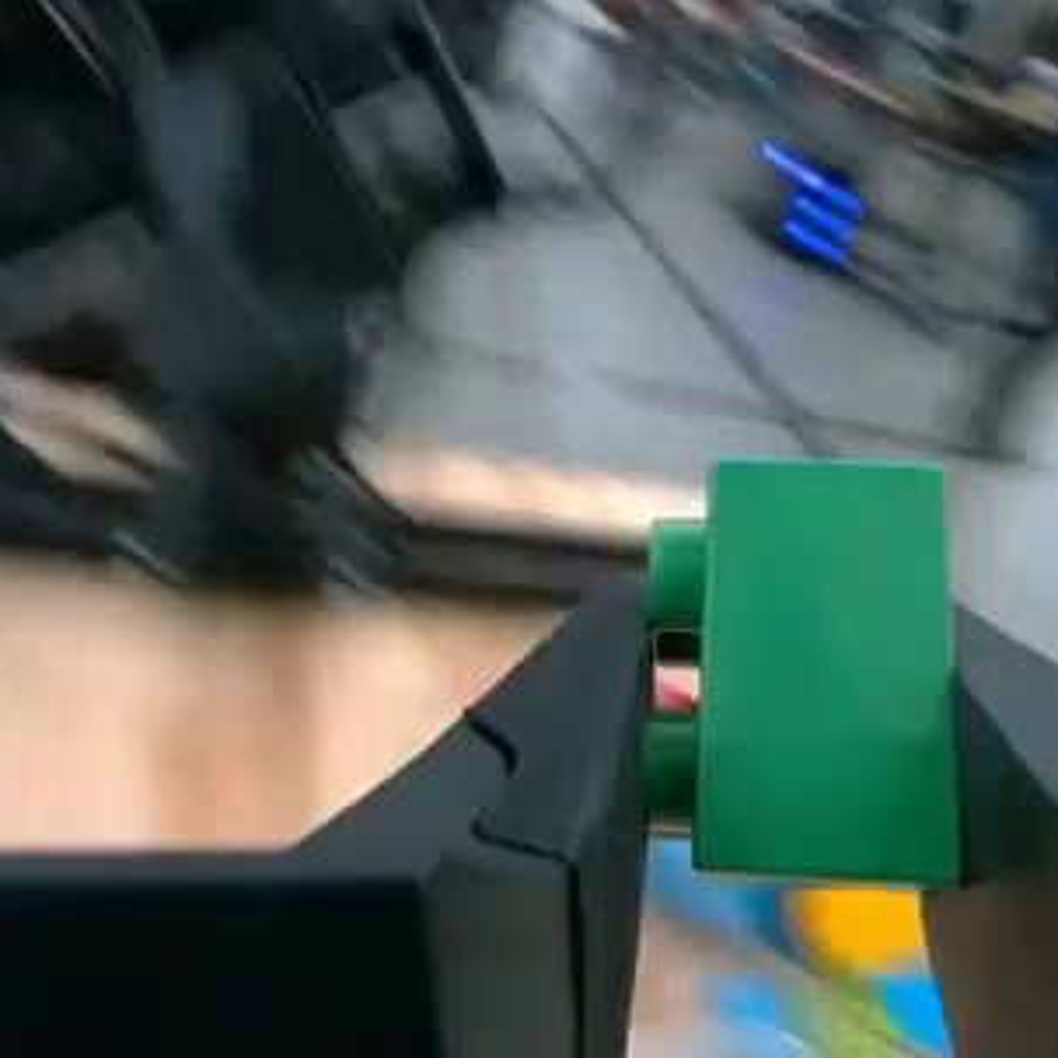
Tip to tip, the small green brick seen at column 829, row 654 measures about 0.031 m.
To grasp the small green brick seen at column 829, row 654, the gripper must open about 0.019 m.
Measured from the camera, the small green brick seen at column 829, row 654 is 0.086 m away.
